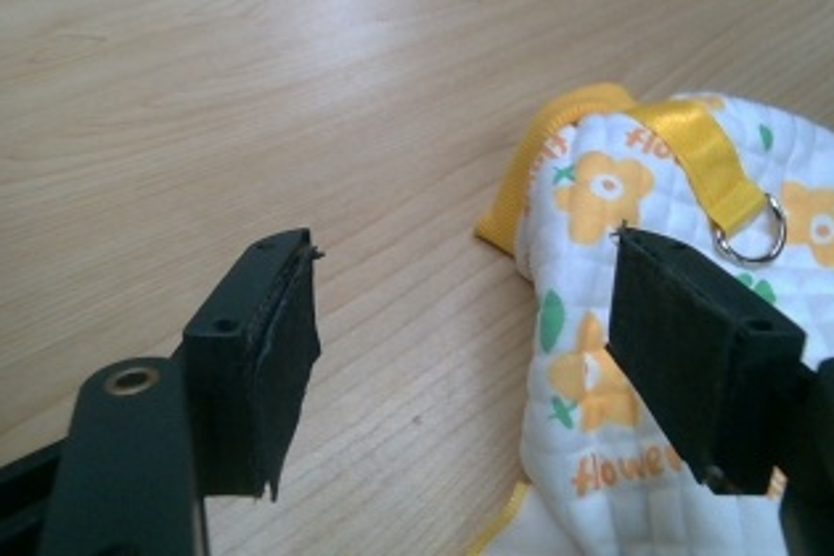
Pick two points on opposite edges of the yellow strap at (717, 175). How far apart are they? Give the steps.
Actual size: about 4.2 cm
Endpoints: (661, 104), (750, 216)
Size in the image = sqrt((750 - 661)^2 + (216 - 104)^2) = 143 px
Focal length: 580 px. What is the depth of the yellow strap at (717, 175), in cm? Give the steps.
Depth = focal length * actual size / size in the image = 580 * 4.2 / 143 = 17.0 cm
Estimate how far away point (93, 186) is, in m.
0.211
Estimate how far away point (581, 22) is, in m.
0.297
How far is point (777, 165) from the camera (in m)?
0.178
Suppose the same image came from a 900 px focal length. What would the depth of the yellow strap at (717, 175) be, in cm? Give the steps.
Depth = focal length * actual size / size in the image = 900 * 4.2 / 143 = 26.4 cm
